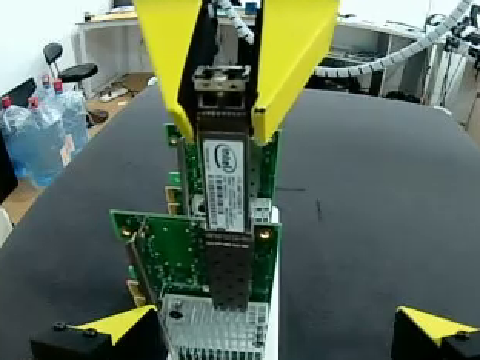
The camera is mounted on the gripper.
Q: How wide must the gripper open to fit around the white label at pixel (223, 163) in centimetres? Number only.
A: 1.2
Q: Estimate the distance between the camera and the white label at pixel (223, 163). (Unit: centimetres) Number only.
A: 9.4
